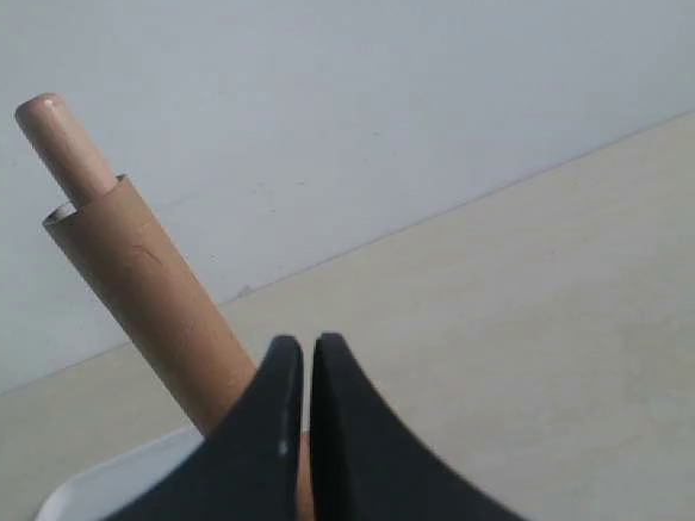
- The cardboard tube near (153,298): how far in front of the fingers, along the direction the hand points? Measure in centimeters. Reply in plain English.
- Estimated 17.6 cm.
- Which way, and how far, should the hand shift sideways to be centered on the cardboard tube near (153,298)? Measure in centimeters. Reply in plain English.
- 8.1 cm left or so.
